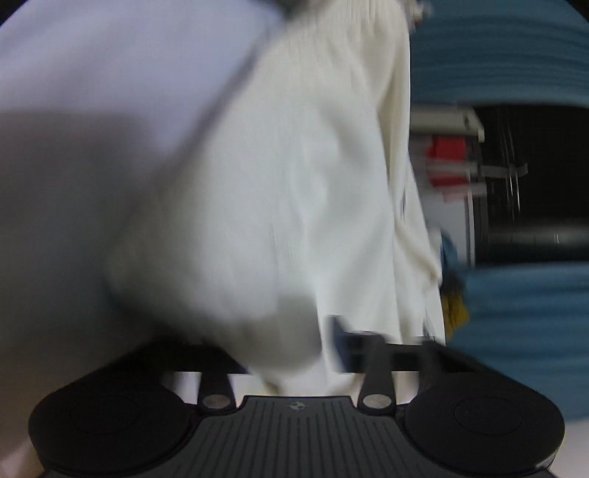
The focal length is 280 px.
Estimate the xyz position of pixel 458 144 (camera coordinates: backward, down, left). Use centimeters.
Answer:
(-115.6, -57.2, -81.8)

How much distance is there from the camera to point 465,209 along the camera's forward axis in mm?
1395

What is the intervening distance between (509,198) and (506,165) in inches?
19.52

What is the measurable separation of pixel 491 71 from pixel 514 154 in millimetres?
551

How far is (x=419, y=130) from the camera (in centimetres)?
97.0

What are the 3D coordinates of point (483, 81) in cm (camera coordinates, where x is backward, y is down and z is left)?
(-107.7, -100.9, -106.4)

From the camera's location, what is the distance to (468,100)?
1.170m

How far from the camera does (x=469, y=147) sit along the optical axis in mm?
1154

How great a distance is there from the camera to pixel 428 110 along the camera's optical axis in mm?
1069

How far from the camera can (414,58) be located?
1.243m

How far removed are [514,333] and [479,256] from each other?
579 millimetres

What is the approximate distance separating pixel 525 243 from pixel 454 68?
3.890 ft

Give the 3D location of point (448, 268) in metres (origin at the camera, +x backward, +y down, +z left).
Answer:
(-1.299, 0.065, -0.786)

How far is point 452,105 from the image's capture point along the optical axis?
1079 millimetres

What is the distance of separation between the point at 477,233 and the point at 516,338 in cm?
75.7

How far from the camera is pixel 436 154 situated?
1229 millimetres

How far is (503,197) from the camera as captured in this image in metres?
1.379
